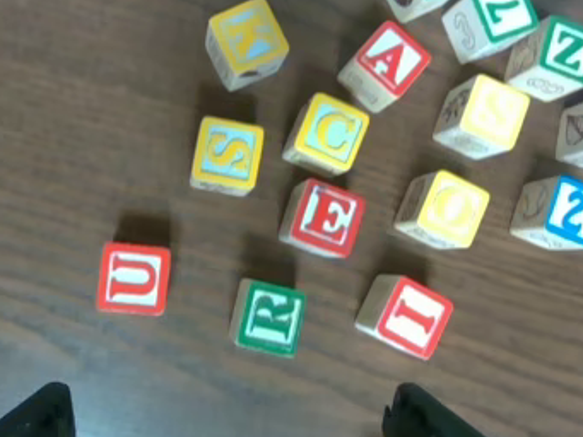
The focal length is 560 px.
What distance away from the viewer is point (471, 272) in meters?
0.31

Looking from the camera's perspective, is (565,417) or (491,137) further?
(565,417)

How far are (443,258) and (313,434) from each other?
0.12m

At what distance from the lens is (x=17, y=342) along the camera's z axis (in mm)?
257

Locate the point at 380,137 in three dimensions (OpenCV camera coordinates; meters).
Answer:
(0.046, -0.044, 0.306)

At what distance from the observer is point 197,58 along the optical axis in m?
0.29

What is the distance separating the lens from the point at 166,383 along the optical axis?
0.890 ft

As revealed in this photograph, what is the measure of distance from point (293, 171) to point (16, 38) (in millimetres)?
157

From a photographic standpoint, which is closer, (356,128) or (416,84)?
(356,128)

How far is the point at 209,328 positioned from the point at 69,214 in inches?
3.58

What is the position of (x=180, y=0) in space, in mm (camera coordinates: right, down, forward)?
(-59, -115, 287)

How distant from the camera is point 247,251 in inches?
11.22

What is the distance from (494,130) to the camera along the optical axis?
0.942 ft

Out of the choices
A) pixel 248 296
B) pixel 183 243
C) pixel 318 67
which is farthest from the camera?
pixel 318 67

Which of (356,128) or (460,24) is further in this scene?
(460,24)

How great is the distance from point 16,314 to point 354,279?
0.17m

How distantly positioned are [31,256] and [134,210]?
5.5cm

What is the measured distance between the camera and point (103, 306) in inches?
9.42

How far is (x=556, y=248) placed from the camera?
0.32m

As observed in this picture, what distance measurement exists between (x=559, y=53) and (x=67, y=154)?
255 millimetres

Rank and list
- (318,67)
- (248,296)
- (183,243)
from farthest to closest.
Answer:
(318,67)
(183,243)
(248,296)

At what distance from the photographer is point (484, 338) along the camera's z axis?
0.31 m

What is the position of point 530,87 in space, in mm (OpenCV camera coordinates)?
(129, -71, 318)
